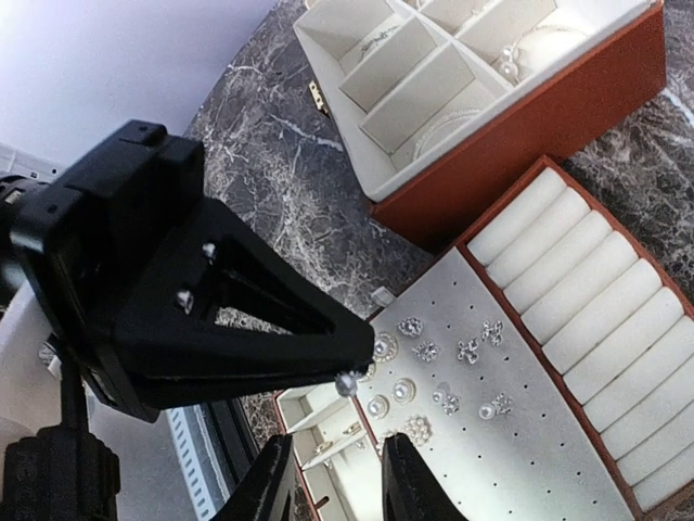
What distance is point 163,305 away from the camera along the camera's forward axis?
0.094 meters

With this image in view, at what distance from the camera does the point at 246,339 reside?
0.337ft

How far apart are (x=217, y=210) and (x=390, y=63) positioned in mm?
184

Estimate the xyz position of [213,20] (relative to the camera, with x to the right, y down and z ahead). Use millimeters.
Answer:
(-208, -405, 512)

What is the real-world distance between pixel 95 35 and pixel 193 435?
61.1 cm

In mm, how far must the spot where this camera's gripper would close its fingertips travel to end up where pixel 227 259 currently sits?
75

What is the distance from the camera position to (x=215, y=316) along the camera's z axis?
139mm

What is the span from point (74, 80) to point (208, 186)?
36.4cm

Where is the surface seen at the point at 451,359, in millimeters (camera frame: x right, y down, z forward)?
(52, 44, 158)

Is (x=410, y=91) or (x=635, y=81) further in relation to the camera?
(x=410, y=91)

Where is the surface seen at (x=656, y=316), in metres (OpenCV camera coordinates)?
(0.121, 0.021, 0.104)

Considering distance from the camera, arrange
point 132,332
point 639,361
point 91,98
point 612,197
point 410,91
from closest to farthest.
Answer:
point 132,332 → point 639,361 → point 612,197 → point 410,91 → point 91,98

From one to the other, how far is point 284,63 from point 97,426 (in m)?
0.675

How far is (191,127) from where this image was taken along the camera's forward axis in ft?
1.858

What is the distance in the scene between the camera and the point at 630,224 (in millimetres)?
135

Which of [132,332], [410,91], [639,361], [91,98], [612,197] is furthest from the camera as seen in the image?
[91,98]

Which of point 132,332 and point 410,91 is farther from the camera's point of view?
point 410,91

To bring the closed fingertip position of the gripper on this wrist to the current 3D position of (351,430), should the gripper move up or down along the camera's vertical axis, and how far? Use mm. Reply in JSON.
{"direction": "down", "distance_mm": 40}

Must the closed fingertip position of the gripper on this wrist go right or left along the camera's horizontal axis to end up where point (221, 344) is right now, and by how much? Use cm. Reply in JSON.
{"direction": "left", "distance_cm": 3.2}

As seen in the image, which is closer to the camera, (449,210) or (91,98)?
(449,210)

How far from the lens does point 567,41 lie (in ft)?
0.549

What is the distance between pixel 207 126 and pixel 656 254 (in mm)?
552

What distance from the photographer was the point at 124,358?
8.8cm

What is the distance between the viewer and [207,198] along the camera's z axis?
13.0 centimetres

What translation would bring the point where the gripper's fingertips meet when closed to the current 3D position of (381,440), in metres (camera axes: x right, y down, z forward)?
(0.021, 0.035, 0.072)

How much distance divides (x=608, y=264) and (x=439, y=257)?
3.18 inches

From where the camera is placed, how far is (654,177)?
130mm
